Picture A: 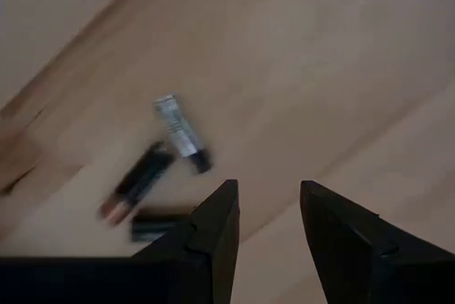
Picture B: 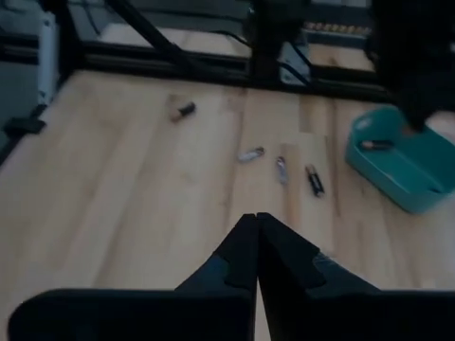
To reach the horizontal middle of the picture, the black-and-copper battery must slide left.
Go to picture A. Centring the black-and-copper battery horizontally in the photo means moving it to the right.
